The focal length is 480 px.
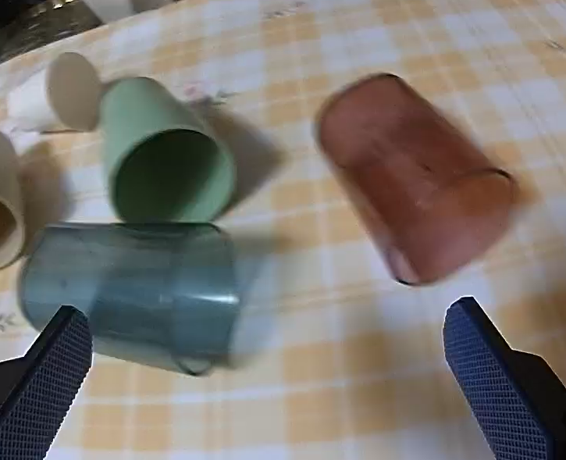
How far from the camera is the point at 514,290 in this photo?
218 mm

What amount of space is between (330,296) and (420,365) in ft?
0.188

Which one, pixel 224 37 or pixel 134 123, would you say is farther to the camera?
pixel 224 37

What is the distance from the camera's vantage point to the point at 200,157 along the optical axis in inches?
11.27

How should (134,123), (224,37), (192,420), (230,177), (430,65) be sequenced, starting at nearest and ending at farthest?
(192,420) < (134,123) < (230,177) < (430,65) < (224,37)

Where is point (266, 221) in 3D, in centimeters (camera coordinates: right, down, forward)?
(-0.9, -0.5, 27.7)

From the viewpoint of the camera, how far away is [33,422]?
81 millimetres

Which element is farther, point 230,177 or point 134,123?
point 230,177

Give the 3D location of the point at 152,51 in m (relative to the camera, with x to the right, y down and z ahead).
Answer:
(-0.125, -0.170, 0.429)

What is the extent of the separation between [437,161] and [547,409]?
13.5 cm

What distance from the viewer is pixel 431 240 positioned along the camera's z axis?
7.96 inches

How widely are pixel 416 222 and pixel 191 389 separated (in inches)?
5.17

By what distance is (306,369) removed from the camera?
220 millimetres

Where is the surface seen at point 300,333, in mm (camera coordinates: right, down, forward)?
(9, 50, 231)

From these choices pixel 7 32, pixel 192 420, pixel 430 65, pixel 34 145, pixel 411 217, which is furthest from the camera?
pixel 7 32

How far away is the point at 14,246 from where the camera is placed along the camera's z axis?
0.981ft

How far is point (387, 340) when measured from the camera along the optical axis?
0.220 meters

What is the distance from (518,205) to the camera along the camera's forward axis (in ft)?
0.803

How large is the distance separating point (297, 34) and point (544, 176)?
0.790 feet

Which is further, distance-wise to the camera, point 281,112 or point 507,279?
point 281,112

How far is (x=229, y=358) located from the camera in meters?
0.231

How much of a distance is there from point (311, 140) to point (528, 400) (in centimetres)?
25.1

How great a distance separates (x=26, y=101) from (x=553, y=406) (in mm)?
392
